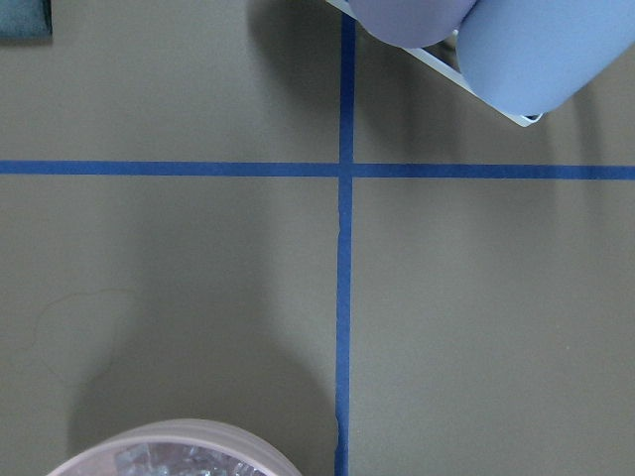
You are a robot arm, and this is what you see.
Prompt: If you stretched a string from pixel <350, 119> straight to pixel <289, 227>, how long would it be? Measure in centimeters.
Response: 9.1 centimeters

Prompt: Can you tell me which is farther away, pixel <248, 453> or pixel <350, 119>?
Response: pixel <350, 119>

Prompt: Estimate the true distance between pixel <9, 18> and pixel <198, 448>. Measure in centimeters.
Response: 33.0 centimeters

